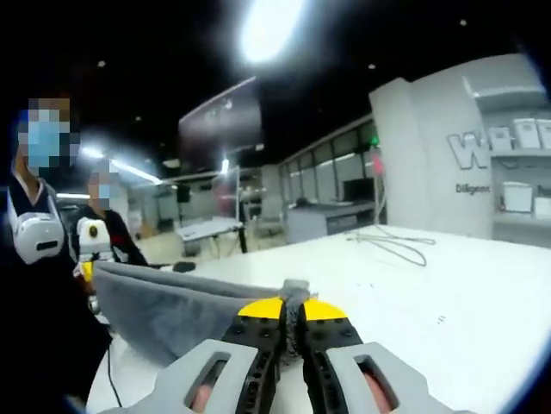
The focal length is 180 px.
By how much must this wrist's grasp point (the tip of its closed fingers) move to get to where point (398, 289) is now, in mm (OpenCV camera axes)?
(247, 119, 214)

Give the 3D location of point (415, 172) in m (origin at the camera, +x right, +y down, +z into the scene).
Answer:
(1.930, -0.619, 2.205)

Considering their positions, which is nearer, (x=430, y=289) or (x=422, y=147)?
(x=430, y=289)

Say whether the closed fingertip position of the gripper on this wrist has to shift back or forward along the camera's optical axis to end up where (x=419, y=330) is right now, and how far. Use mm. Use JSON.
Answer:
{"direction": "forward", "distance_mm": 67}

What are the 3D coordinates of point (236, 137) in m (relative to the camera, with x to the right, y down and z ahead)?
(-0.216, -0.327, 0.713)

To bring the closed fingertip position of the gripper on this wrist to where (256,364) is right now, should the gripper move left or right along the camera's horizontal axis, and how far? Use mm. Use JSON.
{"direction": "left", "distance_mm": 22}

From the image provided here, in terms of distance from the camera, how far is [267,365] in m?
0.050

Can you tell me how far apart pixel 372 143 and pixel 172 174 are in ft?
15.578

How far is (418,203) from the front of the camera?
2.219m

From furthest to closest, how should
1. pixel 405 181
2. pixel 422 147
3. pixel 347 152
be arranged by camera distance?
pixel 347 152 > pixel 405 181 > pixel 422 147

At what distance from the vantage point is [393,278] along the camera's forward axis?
1.303ft

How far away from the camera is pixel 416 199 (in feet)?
7.403

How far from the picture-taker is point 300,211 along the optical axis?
9.078 ft

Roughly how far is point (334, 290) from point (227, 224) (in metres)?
0.544

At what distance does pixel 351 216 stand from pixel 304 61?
7.585 feet

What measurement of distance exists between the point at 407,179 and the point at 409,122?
3.054ft

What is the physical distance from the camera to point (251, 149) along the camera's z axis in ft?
2.272

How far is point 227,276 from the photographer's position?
1.800 feet

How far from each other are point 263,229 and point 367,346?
12.767 ft

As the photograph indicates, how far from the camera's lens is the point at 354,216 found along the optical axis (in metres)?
2.484

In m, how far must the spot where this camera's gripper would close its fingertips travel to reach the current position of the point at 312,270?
0.441

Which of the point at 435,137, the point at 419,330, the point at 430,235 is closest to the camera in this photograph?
the point at 419,330

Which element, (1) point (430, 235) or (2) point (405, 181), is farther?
(2) point (405, 181)

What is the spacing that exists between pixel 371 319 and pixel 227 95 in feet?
3.135

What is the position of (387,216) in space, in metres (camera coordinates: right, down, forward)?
(1.722, 0.047, 2.787)

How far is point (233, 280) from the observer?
514mm

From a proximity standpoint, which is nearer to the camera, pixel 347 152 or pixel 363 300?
pixel 363 300
